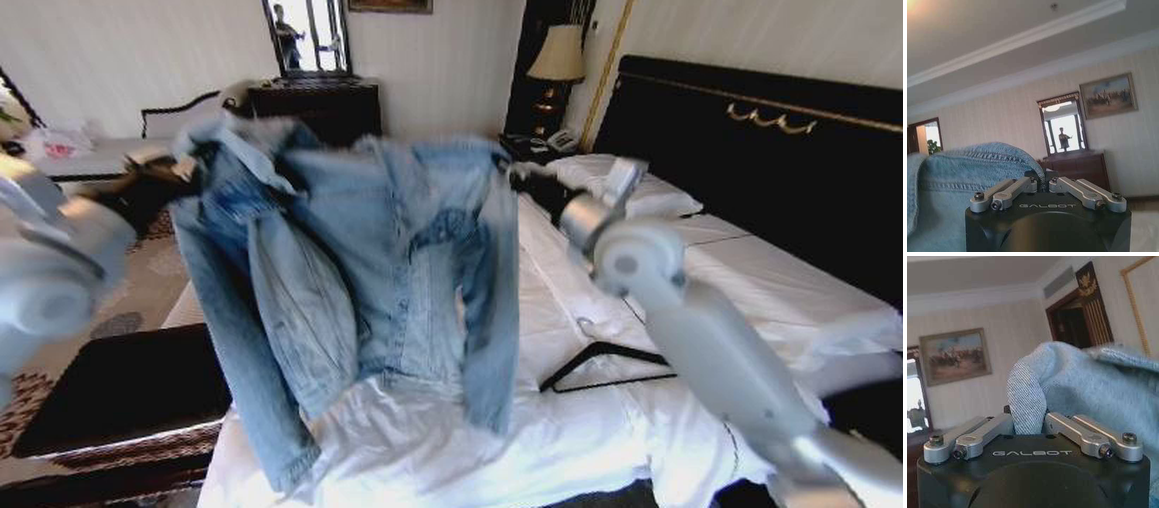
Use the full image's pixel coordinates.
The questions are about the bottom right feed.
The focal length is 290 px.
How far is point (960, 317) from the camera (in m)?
3.650
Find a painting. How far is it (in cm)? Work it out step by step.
Location: (954, 356)
Edges: (920, 362), (987, 350)
Apparent size = sqrt((987 - 920)^2 + (362 - 350)^2) = 68 px
Real size ≈ 81.8 cm
Distance = focal length * real size / apparent size = 290 * 81.8 / 68 = 348.9 cm
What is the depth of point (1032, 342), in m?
3.921
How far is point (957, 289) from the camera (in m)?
3.621
